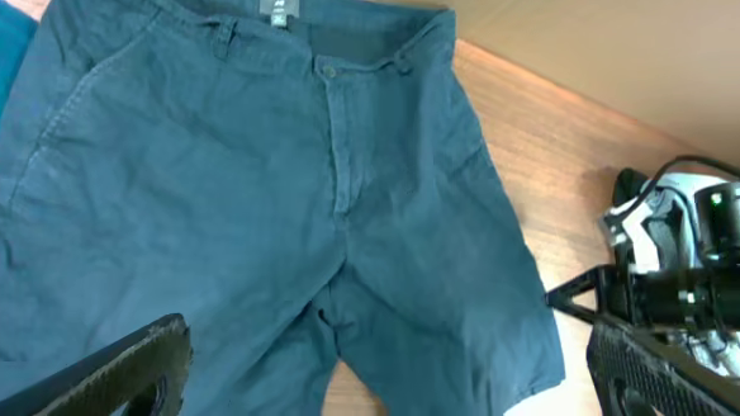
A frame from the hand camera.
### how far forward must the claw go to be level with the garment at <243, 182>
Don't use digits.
Twenty-eight centimetres.

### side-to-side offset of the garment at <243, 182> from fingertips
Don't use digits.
Fourteen centimetres to the left.

